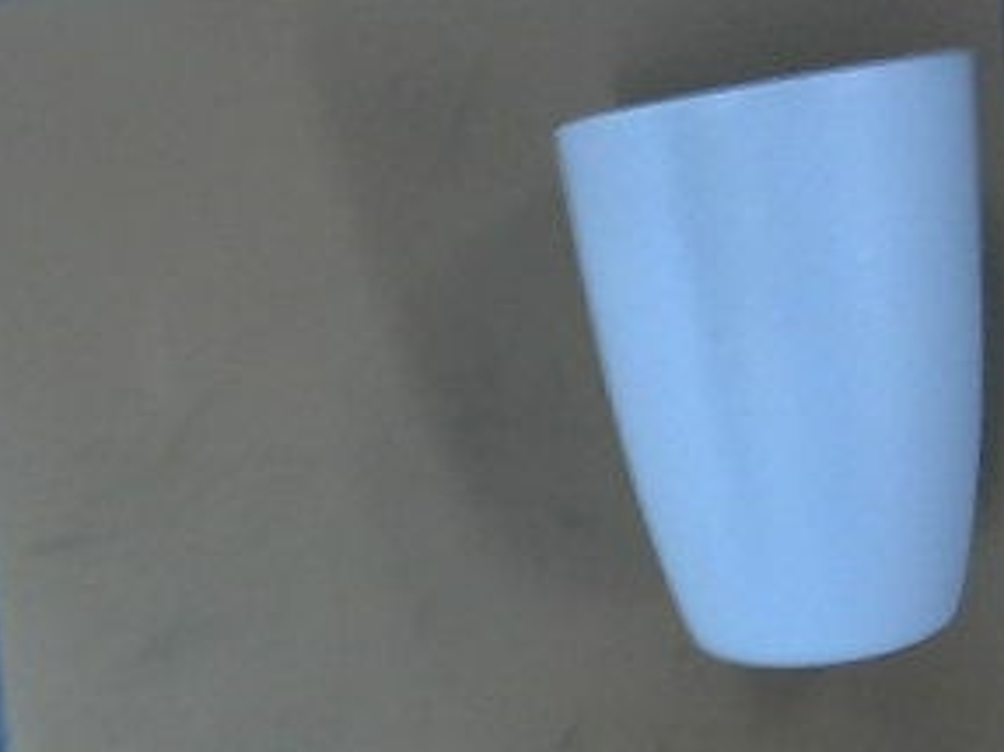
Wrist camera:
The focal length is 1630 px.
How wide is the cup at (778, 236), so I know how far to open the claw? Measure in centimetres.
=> 6.8cm
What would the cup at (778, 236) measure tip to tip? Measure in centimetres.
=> 10.6cm
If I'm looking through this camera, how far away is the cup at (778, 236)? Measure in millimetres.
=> 282mm
